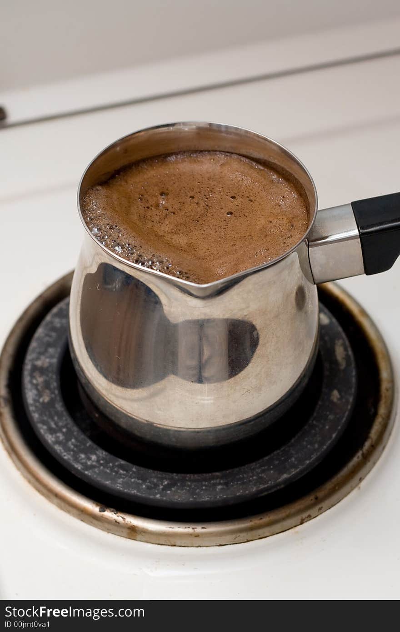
[INFO] the black burner cap width across: 127 mm.
[INFO] the foamy coffee tip-to-tip length: 88 mm.
[INFO] longest extent of the pot rim: 91 mm.
[INFO] the foamy coffee @ (x=197, y=213) to the black burner cap @ (x=181, y=468) dist: 104 mm.
